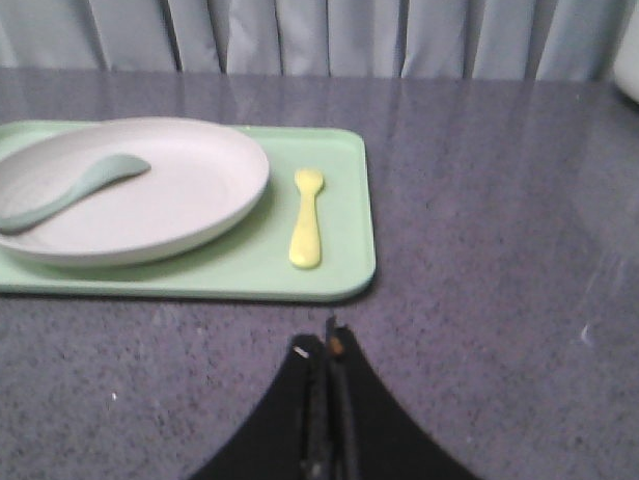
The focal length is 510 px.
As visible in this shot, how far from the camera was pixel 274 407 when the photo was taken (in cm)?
8.2

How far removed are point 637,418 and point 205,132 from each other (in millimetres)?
395

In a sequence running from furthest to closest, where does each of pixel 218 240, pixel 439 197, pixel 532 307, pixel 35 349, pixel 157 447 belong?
pixel 439 197, pixel 218 240, pixel 532 307, pixel 35 349, pixel 157 447

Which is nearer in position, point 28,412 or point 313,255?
point 28,412

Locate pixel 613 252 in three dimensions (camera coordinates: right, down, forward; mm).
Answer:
(215, 9, 379)

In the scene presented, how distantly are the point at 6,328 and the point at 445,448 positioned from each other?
256 millimetres

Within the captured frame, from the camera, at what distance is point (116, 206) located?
0.407 meters

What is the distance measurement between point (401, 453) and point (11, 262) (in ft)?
1.177

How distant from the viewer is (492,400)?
270mm

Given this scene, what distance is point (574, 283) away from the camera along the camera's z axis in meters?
0.350

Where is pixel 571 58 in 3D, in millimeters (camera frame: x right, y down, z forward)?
(344, -248, 705)

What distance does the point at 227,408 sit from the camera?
10.32 inches

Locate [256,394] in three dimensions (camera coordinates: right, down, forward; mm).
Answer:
(-33, 81, 270)

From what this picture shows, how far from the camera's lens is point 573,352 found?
298 millimetres

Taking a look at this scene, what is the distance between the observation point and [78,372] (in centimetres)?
28.0

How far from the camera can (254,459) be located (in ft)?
0.225

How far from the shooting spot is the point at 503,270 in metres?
0.359

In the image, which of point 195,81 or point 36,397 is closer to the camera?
point 36,397

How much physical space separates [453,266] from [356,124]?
0.262 metres

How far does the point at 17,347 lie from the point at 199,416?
12.0cm

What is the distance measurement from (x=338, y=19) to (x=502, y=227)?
425 mm

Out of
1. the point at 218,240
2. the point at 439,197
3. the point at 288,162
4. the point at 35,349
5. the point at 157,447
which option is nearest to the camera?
the point at 157,447

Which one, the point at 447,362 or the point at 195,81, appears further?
the point at 195,81
